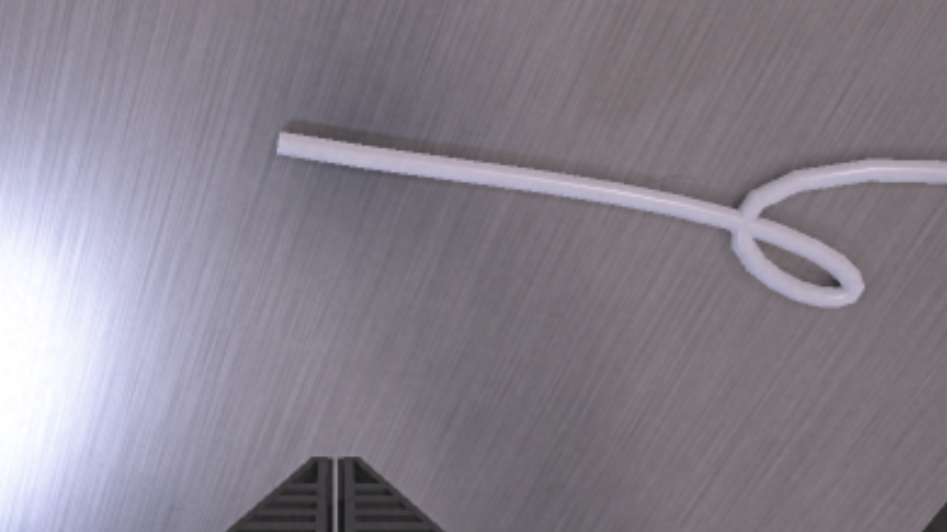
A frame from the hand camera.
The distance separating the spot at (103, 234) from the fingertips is four inches.
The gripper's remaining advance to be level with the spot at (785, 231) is three inches.
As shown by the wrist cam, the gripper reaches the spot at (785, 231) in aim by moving up.
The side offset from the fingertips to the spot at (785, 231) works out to five inches to the right.
